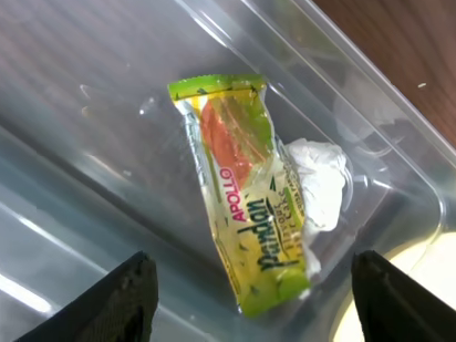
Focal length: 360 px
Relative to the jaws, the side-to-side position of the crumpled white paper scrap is 4 centimetres right.
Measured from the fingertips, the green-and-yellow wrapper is 11 centimetres away.
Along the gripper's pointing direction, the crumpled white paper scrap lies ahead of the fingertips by 11 centimetres.
